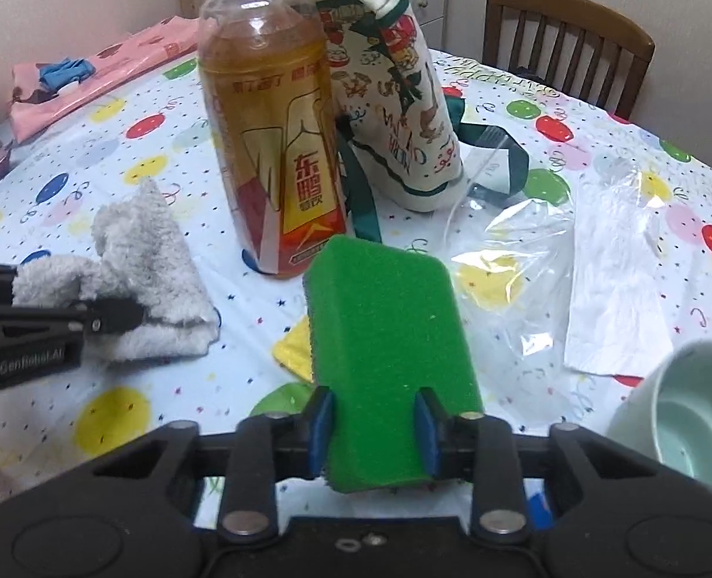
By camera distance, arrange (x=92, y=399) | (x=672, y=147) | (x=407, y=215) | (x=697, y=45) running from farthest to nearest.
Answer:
(x=697, y=45) → (x=672, y=147) → (x=407, y=215) → (x=92, y=399)

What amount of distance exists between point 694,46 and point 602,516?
1105 mm

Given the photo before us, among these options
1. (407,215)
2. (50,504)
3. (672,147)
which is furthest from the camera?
(672,147)

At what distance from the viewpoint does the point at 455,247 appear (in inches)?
10.80

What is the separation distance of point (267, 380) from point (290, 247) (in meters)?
0.077

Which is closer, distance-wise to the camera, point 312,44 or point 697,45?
point 312,44

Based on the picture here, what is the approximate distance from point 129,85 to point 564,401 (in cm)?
61.0

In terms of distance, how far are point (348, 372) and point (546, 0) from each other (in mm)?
1053

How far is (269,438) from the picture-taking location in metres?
0.093

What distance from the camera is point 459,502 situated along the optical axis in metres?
0.173

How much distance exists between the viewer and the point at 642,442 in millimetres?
128

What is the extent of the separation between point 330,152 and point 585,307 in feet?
0.542

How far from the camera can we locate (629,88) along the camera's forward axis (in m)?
0.750

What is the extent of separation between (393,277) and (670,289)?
212 mm

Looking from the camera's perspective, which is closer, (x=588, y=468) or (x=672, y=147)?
(x=588, y=468)

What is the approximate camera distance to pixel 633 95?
0.753 metres

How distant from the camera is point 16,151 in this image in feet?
1.375

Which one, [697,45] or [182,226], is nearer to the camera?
[182,226]

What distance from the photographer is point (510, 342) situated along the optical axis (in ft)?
0.740

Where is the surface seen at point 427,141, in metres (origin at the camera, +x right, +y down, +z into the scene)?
(0.039, -0.082, 0.231)

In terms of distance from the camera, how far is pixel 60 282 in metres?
0.181

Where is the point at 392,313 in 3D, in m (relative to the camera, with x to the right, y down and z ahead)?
(0.014, 0.010, 0.172)

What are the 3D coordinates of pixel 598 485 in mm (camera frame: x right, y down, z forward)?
(44, 36, 64)
